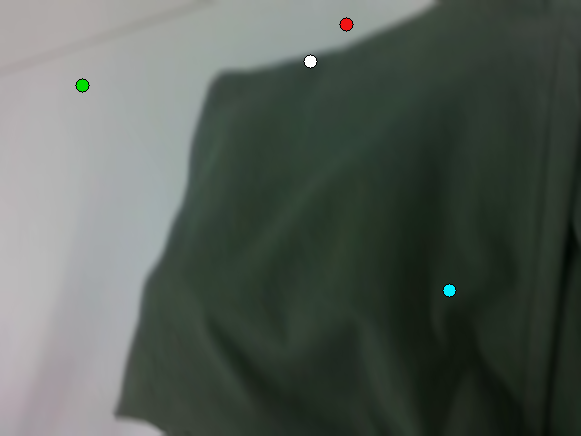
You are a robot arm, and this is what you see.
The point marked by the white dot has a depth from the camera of 0.338 m.
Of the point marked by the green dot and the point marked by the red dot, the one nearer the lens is the point marked by the red dot.
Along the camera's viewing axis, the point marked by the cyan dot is 0.241 m out.
